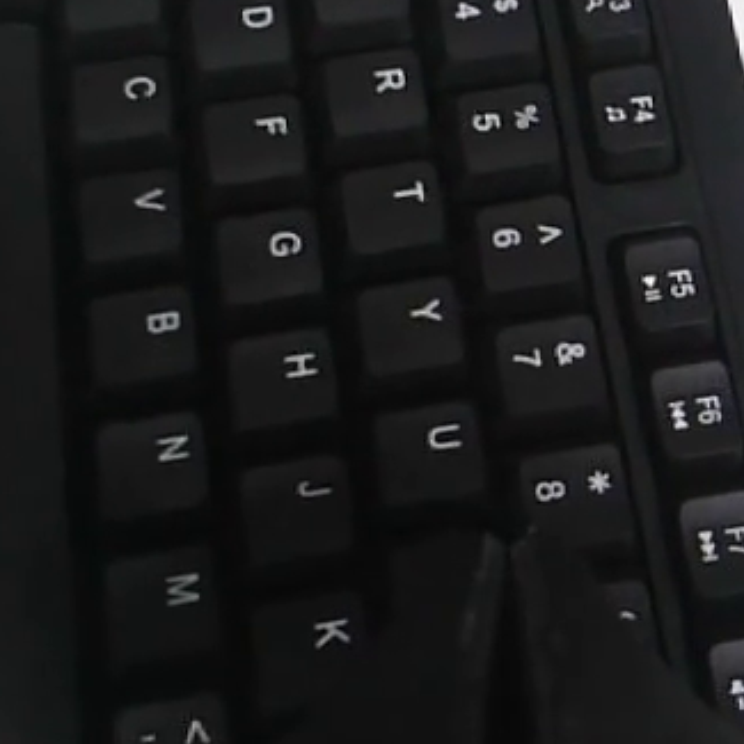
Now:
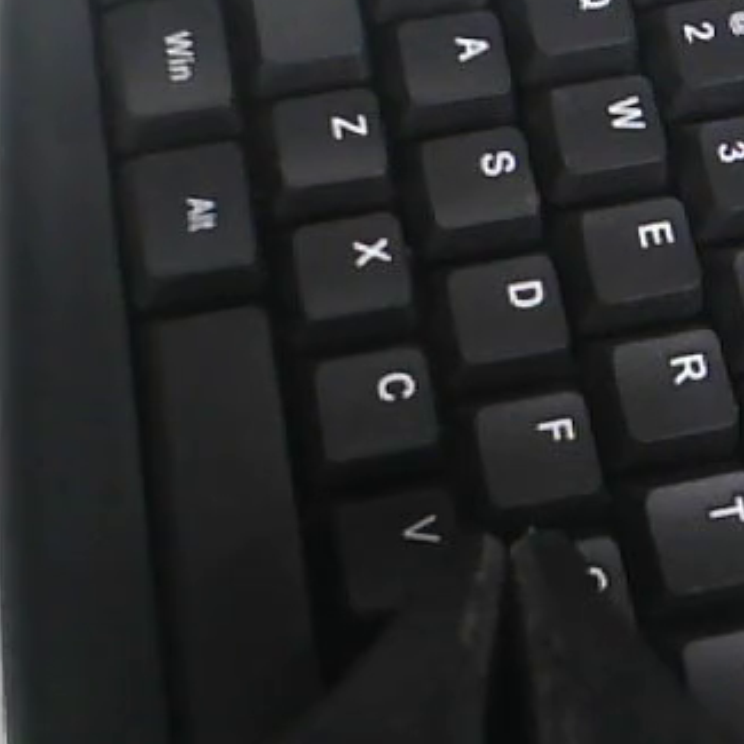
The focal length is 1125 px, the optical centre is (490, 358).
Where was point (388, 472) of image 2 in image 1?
[128, 155]
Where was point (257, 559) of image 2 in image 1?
[13, 218]
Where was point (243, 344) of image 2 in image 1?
[16, 51]
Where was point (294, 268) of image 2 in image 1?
out of view
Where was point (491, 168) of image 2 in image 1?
out of view
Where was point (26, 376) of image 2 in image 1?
out of view
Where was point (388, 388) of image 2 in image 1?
[133, 87]
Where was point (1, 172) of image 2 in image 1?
out of view
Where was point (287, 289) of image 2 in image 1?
[57, 9]
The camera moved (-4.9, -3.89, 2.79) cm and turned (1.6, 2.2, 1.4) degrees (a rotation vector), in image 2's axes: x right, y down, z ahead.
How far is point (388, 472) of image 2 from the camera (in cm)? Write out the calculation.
Same point in image 1: (128, 155)
Lens distortion: small
With the camera's turn undone = (128, 155) rotated by (-1.6, -2.2, -1.4) degrees = (77, 194)
Parallax in x = 77 - 388 = -311 px
Pixels from centre = 77 - 490 = -413 px
Depth = (focal length * move right - pixels from centre * move ahead) / parallax = (1125 * (-4.9) - (-413) * 2.79) / (-311) = (-5512.5 - (-1152.27)) / (-311) = -4360.23 / (-311) = 14.0 cm
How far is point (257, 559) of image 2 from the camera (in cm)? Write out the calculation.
Same point in image 1: (13, 218)
Lens distortion: small
With the camera's turn undone = (13, 218) rotated by (-1.6, -2.2, -1.4) degrees = (-40, 260)
Parallax in y = 260 - 559 = -299 px
Pixels from centre = 260 - 358 = -98 px
Depth = (focal length * move down - pixels from centre * move ahead) / parallax = (1125 * (-3.89) - (-98) * 2.79) / (-299) = (-4376.25 - (-273.42)) / (-299) = -4102.83 / (-299) = 13.7 cm
